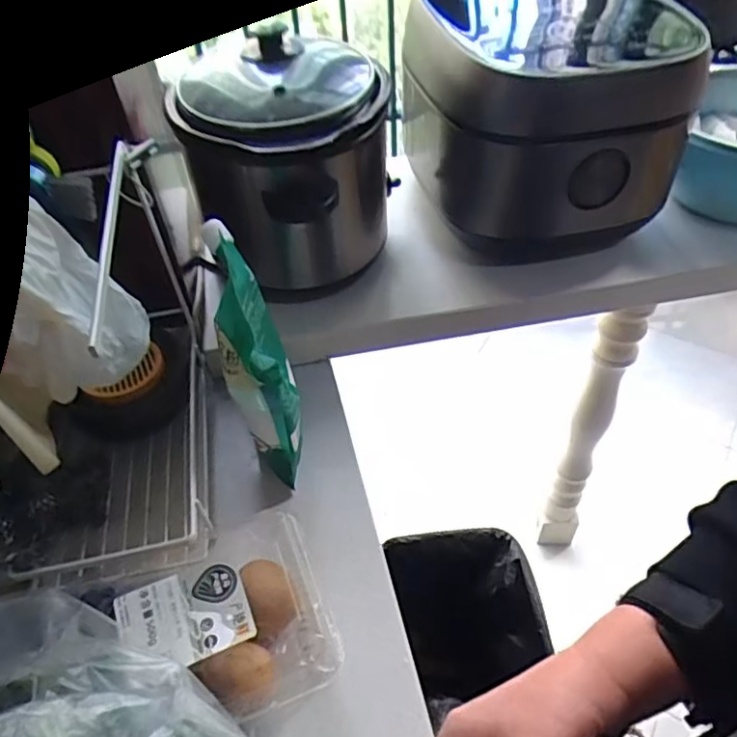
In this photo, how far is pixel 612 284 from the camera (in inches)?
25.11

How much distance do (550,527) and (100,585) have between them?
1101 millimetres

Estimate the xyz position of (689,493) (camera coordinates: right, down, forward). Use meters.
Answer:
(0.758, 0.295, 1.418)

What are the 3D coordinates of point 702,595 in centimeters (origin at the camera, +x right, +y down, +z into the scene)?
(17.2, 11.7, 30.9)

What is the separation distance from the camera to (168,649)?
1.232 ft

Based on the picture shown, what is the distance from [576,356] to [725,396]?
78.4 cm

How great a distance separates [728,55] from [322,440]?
5.121 feet

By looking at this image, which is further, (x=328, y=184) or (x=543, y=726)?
(x=328, y=184)

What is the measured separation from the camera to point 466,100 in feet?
1.907

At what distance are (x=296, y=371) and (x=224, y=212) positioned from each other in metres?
0.174

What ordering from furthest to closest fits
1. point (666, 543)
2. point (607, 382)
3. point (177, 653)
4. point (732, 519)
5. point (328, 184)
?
point (666, 543) → point (607, 382) → point (328, 184) → point (177, 653) → point (732, 519)

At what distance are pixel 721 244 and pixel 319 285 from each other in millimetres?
487

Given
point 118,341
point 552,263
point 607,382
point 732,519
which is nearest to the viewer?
point 732,519

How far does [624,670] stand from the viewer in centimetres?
30.9

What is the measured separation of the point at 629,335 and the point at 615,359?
0.053 m

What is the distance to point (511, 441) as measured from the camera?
1318 millimetres

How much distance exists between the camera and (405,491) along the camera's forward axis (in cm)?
139.5

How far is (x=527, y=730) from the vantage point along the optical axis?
303 millimetres

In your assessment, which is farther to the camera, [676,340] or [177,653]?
[676,340]

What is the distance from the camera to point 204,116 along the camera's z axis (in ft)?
1.716

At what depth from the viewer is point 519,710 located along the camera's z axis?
1.019ft

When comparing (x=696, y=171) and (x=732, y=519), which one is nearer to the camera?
(x=732, y=519)

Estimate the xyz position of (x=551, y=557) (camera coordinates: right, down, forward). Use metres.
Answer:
(0.420, 0.434, 1.380)
